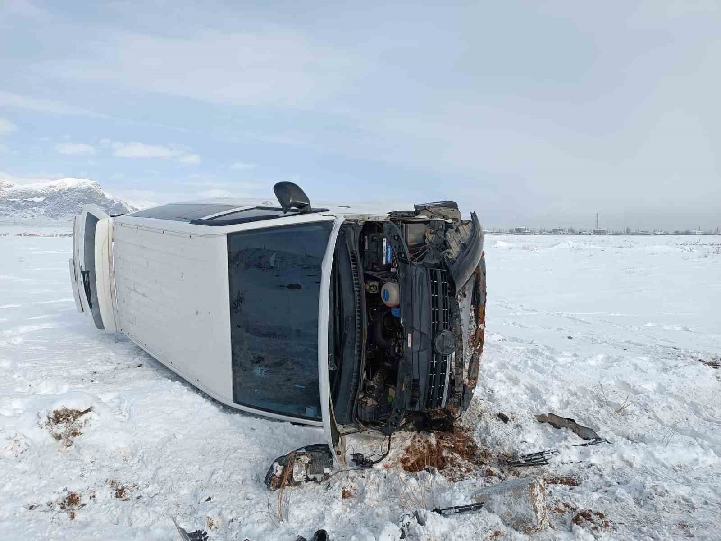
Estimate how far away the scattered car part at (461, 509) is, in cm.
268.6
